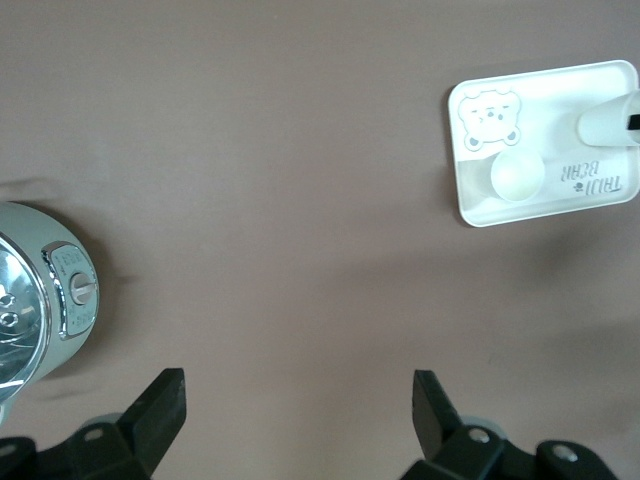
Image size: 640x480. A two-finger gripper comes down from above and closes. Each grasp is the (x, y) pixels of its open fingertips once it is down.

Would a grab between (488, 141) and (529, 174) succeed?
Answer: No

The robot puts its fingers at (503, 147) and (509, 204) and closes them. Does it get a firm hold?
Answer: Yes

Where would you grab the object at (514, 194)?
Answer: [[504, 203], [525, 148]]

